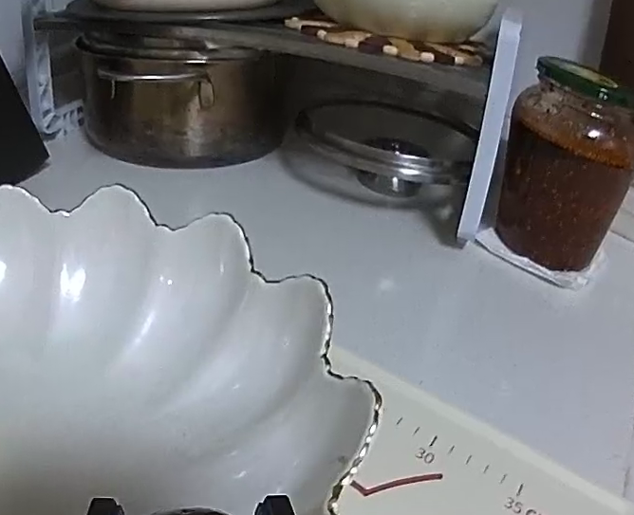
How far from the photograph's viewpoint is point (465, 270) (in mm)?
411

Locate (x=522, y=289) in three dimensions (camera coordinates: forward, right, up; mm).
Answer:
(403, 148, -18)

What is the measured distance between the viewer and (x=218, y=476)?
8.48 inches

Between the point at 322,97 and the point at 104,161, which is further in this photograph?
the point at 322,97

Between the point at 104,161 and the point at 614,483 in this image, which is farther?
the point at 104,161

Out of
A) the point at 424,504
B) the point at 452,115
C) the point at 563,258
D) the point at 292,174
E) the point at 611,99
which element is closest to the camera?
the point at 424,504

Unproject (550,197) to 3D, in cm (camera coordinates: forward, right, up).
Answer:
(39.8, 16.9, 4.7)

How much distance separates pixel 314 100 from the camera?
1.778ft

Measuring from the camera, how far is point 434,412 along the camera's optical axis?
0.28 m

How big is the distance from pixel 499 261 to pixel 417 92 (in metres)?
0.22

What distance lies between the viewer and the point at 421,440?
0.878ft

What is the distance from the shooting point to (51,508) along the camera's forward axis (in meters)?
0.20

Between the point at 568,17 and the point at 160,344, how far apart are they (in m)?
0.46

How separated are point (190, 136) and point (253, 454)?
32.1cm

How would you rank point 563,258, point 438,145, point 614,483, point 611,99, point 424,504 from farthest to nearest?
point 438,145 > point 563,258 > point 611,99 > point 614,483 > point 424,504

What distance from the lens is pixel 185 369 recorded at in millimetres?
259

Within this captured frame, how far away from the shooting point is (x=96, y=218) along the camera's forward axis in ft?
0.93

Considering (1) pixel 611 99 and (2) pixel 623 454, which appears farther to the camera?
(1) pixel 611 99

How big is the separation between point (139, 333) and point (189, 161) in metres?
0.24

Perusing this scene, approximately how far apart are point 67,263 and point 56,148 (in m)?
0.27

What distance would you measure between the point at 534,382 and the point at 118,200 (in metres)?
0.25

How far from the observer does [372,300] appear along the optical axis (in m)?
0.36

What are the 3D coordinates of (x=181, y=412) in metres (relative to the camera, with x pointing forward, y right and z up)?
(0.245, -0.059, -0.068)
